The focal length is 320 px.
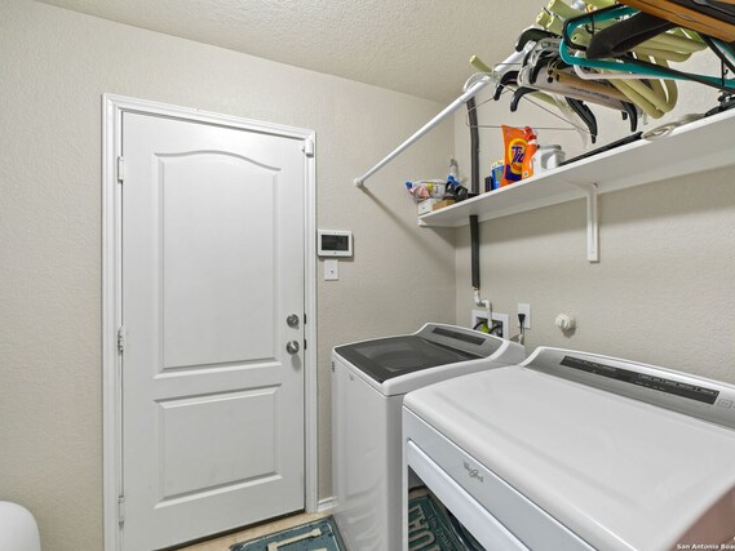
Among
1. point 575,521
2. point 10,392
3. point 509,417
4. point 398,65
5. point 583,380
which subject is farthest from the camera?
point 398,65

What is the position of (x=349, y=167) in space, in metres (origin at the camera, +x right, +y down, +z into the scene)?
(-0.11, -0.69, 2.02)

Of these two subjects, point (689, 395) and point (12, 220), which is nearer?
point (689, 395)

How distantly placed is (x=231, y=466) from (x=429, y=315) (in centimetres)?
145

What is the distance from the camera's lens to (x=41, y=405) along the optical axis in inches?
56.9

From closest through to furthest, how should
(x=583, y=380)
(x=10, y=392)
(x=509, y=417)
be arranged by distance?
(x=509, y=417) → (x=583, y=380) → (x=10, y=392)

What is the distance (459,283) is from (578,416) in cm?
149

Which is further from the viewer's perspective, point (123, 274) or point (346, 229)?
point (346, 229)

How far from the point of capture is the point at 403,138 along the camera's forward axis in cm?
217

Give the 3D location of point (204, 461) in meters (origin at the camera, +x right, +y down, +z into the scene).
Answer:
(-0.84, 0.96, 1.68)

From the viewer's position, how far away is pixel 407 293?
2141 mm

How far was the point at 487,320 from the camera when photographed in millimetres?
1908

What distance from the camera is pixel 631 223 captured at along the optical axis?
3.98 ft

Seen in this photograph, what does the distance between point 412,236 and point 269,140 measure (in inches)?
41.8

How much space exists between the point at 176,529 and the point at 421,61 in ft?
9.24

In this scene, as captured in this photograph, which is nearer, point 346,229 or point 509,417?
point 509,417

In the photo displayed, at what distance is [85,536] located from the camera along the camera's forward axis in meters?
1.48

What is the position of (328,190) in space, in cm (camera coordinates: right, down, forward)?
(-23, -52, 196)

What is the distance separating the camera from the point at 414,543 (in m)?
0.98

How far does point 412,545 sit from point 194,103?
7.10 feet

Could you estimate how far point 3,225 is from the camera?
1403mm

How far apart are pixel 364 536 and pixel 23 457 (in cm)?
150

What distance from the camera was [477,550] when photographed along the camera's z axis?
738 millimetres
